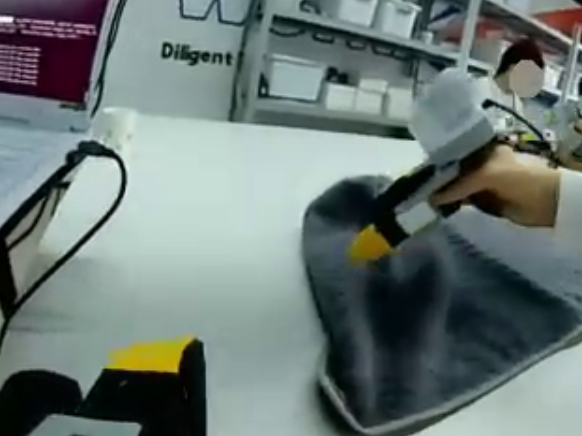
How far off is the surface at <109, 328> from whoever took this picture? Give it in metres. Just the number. 0.29
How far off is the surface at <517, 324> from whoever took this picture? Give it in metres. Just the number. 0.33
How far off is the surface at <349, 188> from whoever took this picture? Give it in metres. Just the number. 0.49
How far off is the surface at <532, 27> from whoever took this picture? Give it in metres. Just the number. 2.83
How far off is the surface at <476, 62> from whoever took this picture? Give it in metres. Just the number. 2.70
